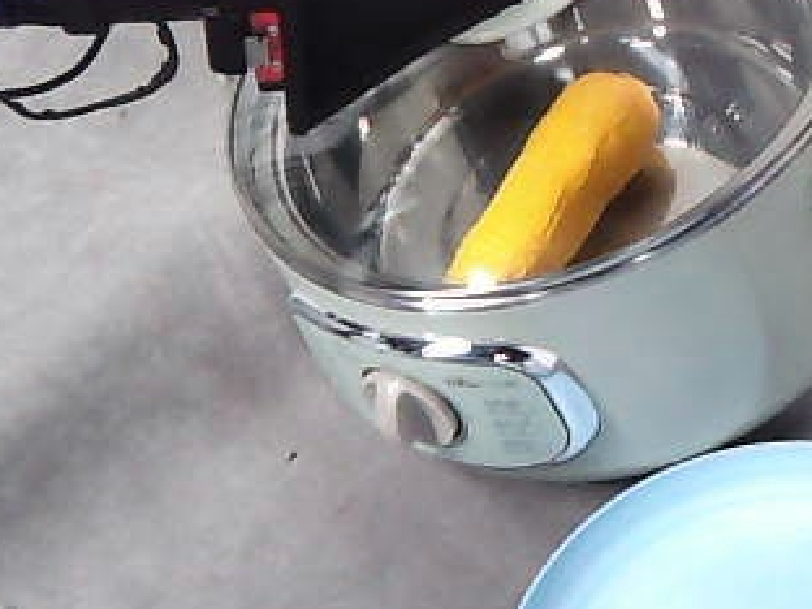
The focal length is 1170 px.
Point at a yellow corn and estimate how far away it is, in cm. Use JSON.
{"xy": [592, 139], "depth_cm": 44.9}
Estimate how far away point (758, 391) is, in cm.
41.2
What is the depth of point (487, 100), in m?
0.519
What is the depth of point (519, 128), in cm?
52.0
